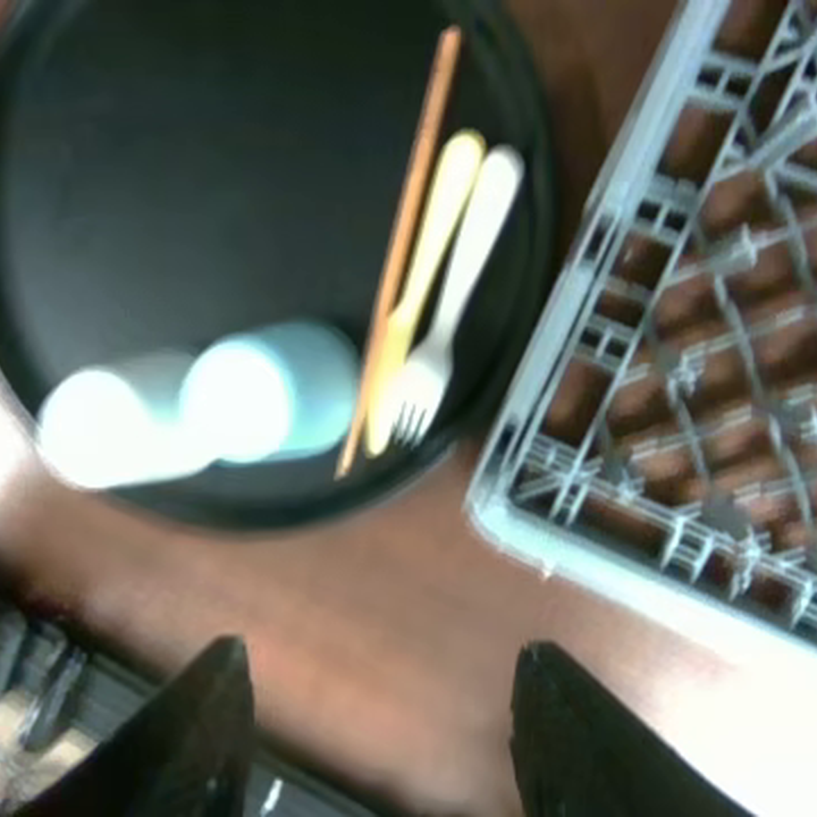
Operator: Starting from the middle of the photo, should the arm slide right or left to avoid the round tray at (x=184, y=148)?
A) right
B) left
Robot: A)
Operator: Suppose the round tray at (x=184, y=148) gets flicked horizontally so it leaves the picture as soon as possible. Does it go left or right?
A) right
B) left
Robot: B)
